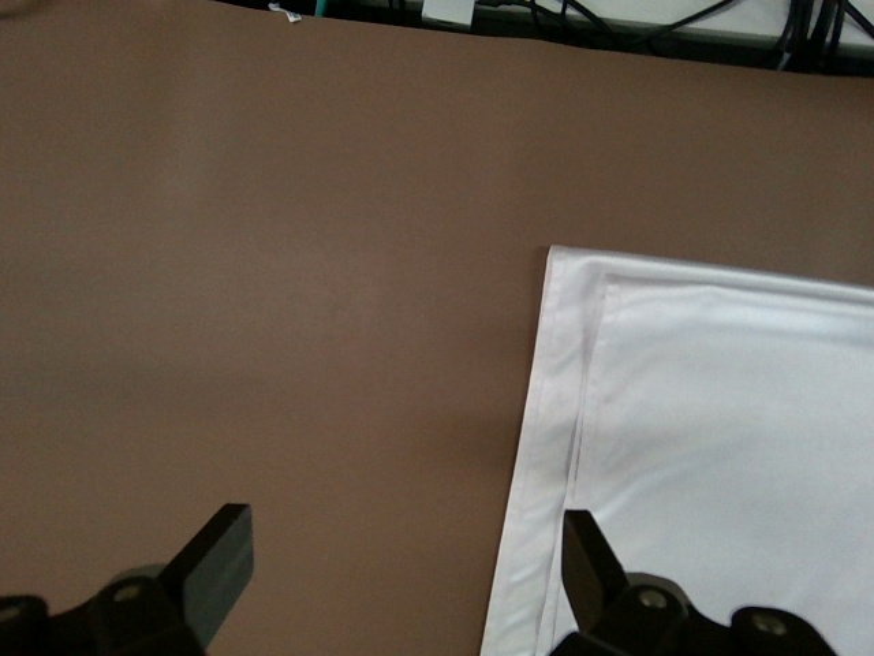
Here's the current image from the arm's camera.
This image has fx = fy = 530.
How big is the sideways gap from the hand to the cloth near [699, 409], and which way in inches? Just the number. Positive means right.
8.0

